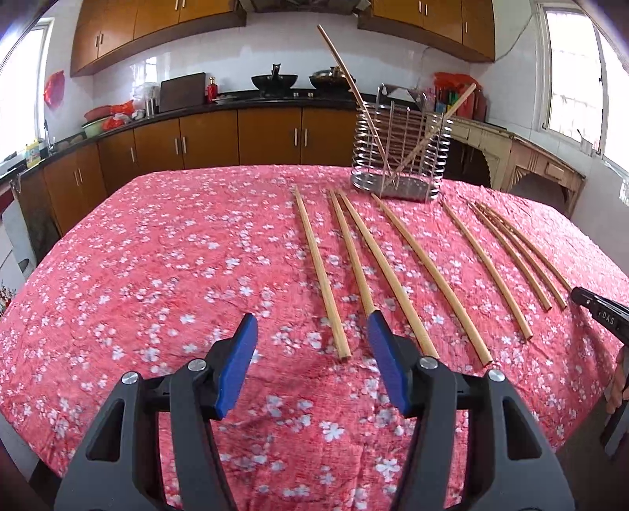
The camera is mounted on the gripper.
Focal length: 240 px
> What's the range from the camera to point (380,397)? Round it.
11 cm
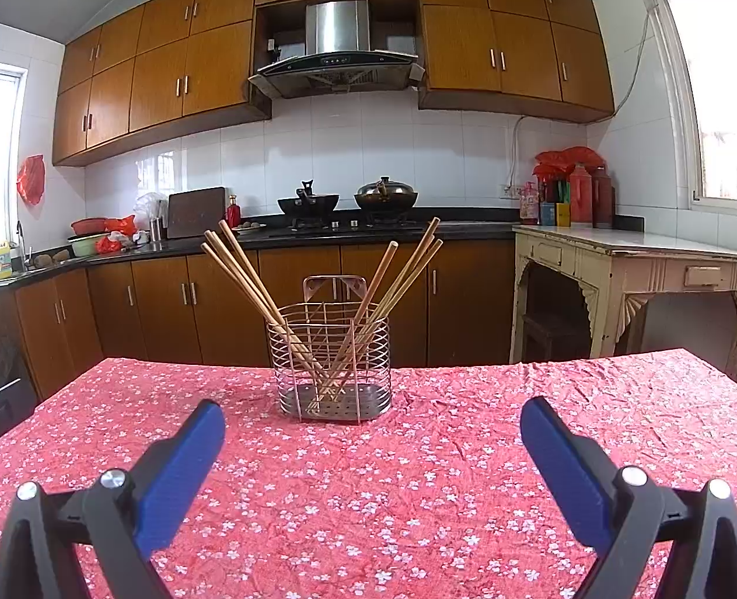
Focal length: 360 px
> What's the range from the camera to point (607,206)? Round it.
160 cm
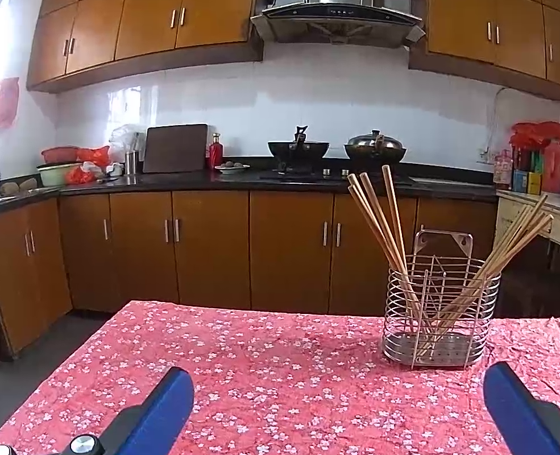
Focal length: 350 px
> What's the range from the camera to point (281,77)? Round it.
196 cm
